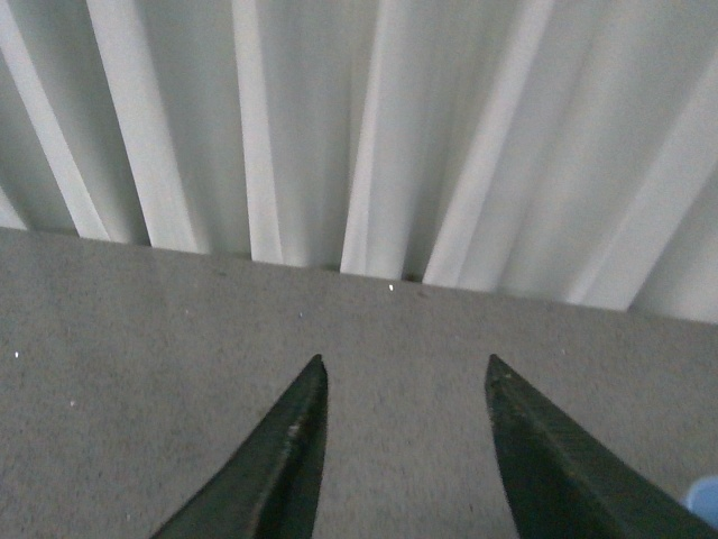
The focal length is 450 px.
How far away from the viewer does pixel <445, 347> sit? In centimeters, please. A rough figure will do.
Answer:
That's 54 cm.
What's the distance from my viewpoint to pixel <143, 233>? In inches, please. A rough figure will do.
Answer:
Around 28 in.
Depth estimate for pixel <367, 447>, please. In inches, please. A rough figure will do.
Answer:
I'd estimate 17 in.
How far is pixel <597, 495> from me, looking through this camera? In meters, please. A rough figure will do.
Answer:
The camera is 0.06 m from pixel <597, 495>.
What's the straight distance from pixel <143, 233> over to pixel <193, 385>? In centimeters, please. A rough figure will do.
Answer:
34 cm or so.
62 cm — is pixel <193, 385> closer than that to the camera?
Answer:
yes
